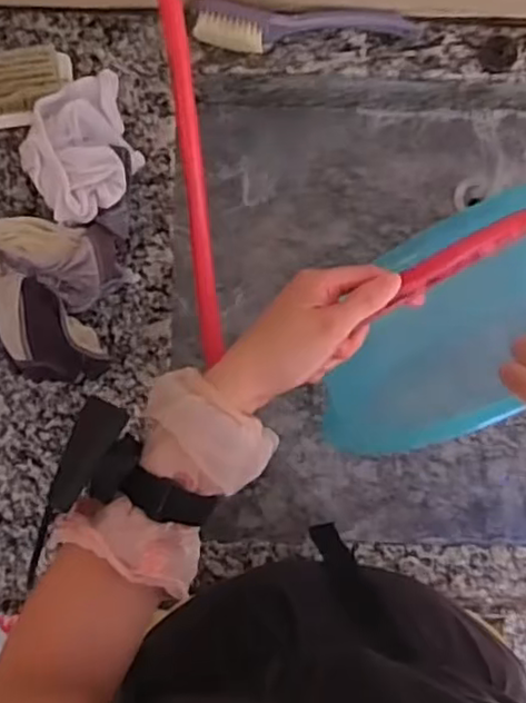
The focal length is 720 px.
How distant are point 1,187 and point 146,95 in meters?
0.170

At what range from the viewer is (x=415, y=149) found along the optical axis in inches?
35.85

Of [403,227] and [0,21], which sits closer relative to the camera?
[0,21]

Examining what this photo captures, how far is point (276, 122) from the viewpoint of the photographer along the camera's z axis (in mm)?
892

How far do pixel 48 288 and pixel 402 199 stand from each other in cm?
47.8

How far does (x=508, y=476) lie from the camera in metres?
0.883

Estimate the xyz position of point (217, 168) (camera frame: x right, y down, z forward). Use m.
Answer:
(-0.055, -0.220, 0.889)

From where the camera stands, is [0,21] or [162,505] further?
[0,21]

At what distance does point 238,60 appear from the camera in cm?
74.2

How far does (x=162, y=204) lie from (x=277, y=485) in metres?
0.360

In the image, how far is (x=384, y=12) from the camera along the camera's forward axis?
0.728 meters

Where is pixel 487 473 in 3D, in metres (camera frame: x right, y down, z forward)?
(0.276, 0.150, 0.886)

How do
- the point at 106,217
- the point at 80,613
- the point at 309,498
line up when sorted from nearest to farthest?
1. the point at 80,613
2. the point at 106,217
3. the point at 309,498

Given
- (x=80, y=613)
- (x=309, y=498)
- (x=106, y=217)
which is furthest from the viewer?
(x=309, y=498)

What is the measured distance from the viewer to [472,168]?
89.8cm

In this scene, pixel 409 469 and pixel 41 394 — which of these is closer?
pixel 41 394

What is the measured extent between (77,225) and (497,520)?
599 mm

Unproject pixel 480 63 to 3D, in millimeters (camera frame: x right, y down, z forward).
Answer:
(218, -287, 745)

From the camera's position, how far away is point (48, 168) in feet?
2.174

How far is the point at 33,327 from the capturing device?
645 millimetres

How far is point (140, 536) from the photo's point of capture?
1.438 feet

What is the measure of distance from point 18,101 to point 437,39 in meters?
0.417

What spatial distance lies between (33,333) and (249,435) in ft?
0.919
